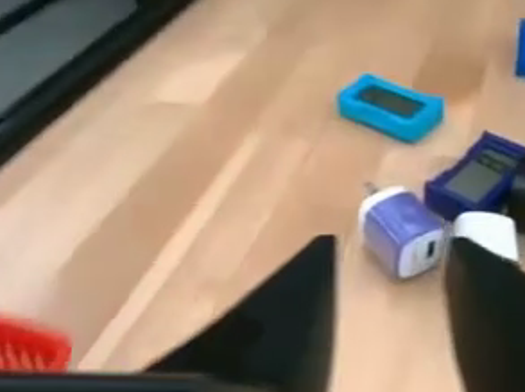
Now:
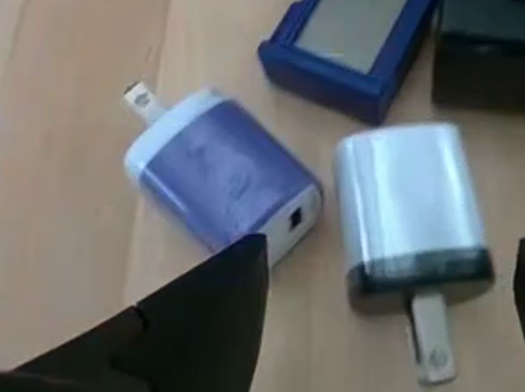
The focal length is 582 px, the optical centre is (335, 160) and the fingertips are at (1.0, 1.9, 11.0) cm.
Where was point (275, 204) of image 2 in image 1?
[424, 230]
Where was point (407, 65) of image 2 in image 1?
[495, 207]
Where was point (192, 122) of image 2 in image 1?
[392, 195]
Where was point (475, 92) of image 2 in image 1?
out of view
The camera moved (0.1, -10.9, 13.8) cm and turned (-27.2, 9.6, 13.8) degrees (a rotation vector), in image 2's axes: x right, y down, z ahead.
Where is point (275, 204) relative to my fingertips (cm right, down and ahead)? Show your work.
In image 1: (424, 230)
Lens distortion: small
Corrected for the turn = (424, 230) rotated by (27.2, -9.6, -13.8) degrees = (307, -66)
Shift in y = -66 - 204 = -270 px
Pixels from centre = -66 - 160 = -226 px
Depth = (focal length * move down - pixels from centre * move ahead) / shift = (582 * (-10.9) - (-226) * 13.8) / (-270) = (-6343.8 - (-3118.8)) / (-270) = -3225 / (-270) = 11.9 cm
Right of the camera = (x - centre x) * depth / focal length = (275 - 335) * 11.9 / 582 = -1.2 cm
Down from the camera = (y - centre y) * depth / focal length = (204 - 160) * 11.9 / 582 = 0.9 cm
Offset = (right, down, depth) - fingertips = (-1.2, 0.9, 11.9) - (1.0, 1.9, 11.0) = (-2.2, -1.0, 0.9) cm
Between the fingers? maybe
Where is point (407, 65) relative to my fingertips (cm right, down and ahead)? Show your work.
In image 1: (495, 207)
Lens distortion: small
Corrected for the turn = (495, 207) rotated by (27.2, -9.6, -13.8) degrees = (375, -108)
Shift in y = -108 - 65 = -173 px
Pixels from centre = -108 - 160 = -268 px
Depth = (focal length * move down - pixels from centre * move ahead) / shift = (582 * (-10.9) - (-268) * 13.8) / (-173) = (-6343.8 - (-3698.4)) / (-173) = -2645.4 / (-173) = 15.3 cm
Right of the camera = (x - centre x) * depth / focal length = (407 - 335) * 15.3 / 582 = 1.9 cm
Down from the camera = (y - centre y) * depth / focal length = (65 - 160) * 15.3 / 582 = -2.5 cm
Offset = (right, down, depth) - fingertips = (1.9, -2.5, 15.3) - (1.0, 1.9, 11.0) = (0.9, -4.4, 4.3) cm
Between the fingers? no
